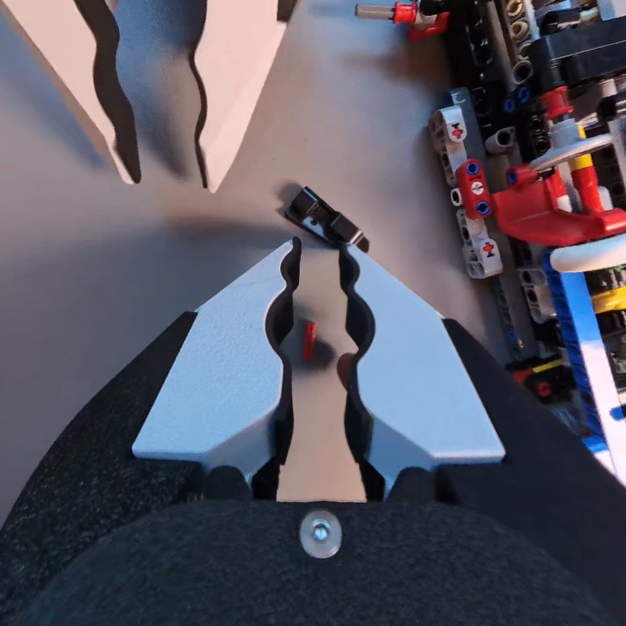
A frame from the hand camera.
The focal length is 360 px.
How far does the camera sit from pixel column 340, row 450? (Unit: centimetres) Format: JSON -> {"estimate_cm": 16.6}
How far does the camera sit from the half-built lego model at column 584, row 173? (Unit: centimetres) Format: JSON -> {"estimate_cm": 13.1}
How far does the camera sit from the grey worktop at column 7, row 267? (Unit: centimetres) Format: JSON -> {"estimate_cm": 15.0}
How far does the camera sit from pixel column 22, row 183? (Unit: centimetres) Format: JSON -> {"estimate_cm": 14.7}
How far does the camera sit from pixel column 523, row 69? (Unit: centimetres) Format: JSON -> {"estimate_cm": 11.6}
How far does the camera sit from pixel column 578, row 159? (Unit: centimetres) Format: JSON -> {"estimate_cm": 13.0}
